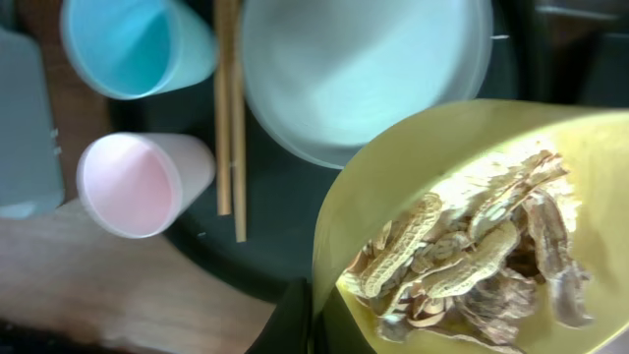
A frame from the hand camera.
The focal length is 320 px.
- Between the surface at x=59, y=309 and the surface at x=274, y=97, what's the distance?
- Around 0.372 m
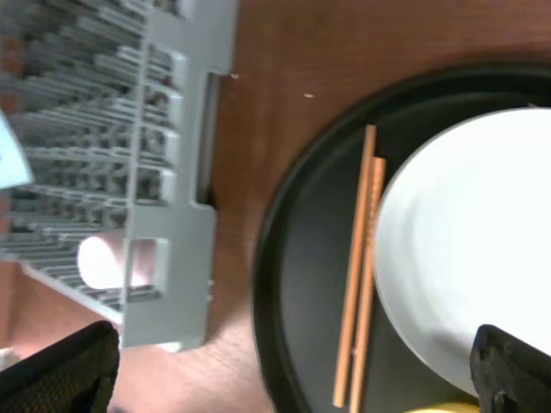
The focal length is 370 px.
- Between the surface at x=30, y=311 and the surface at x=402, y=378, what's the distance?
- Around 0.781 m
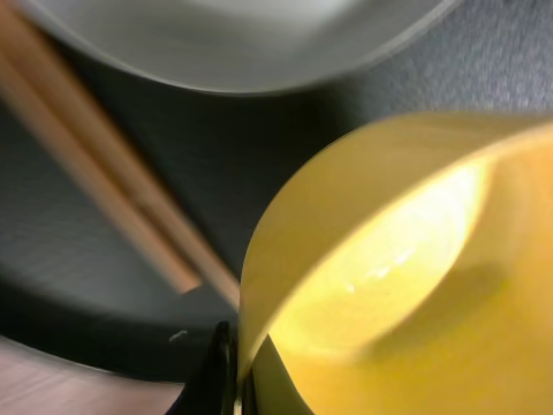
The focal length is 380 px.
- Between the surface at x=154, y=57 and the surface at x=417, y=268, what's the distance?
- Around 0.124 m
